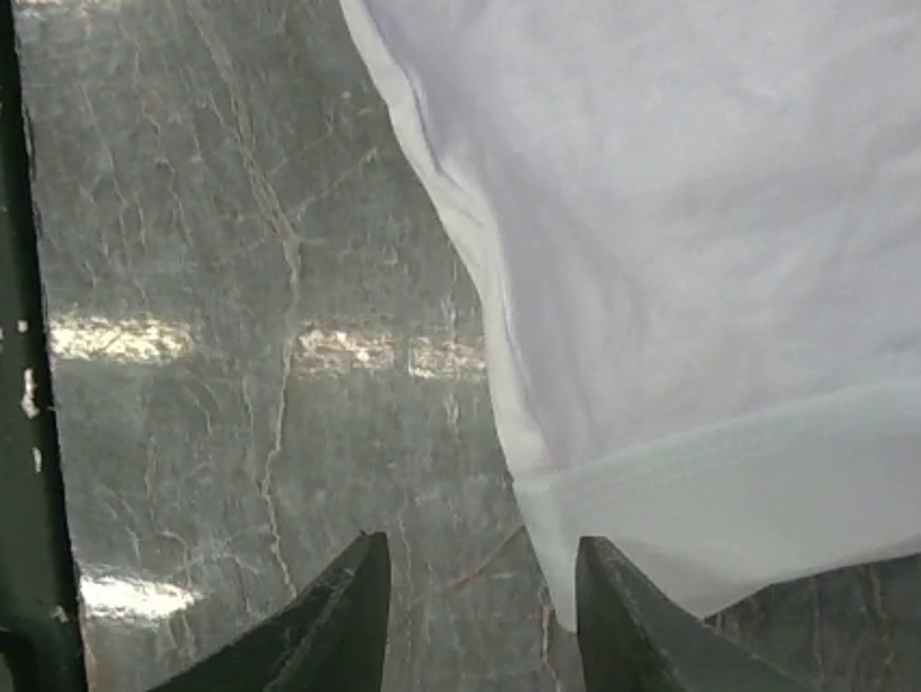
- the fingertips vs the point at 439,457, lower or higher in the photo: lower
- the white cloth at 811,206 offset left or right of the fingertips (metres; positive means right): 0.06
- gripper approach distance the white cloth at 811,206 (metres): 0.05
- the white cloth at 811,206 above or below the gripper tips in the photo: above
